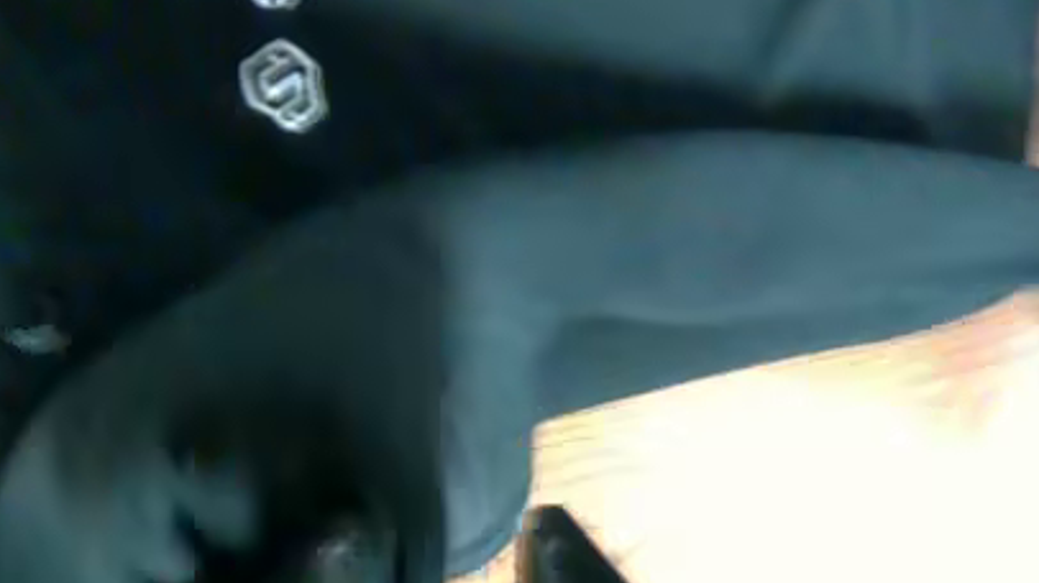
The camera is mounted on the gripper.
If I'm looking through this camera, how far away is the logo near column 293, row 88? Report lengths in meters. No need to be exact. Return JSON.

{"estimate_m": 0.22}

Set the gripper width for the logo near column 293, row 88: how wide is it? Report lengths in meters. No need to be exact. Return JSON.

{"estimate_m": 0.02}

